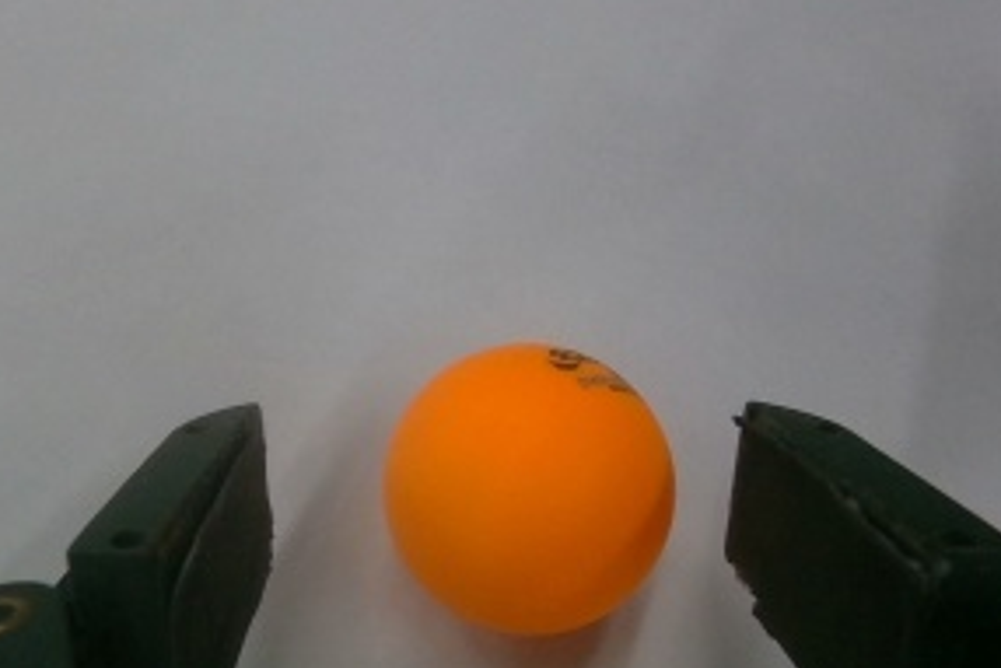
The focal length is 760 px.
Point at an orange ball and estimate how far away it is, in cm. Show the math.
Location: (530, 491)
Edges: (427, 387), (633, 592)
Span in pixels = √((633 - 427)² + (592 - 387)²) = 291 px
True span ≈ 3.8 cm
Depth = focal length · true span / span in pixels = 760 · 3.8 / 291 = 9.9 cm
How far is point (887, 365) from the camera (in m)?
0.156
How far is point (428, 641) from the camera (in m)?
0.115
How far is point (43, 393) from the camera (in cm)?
13.1
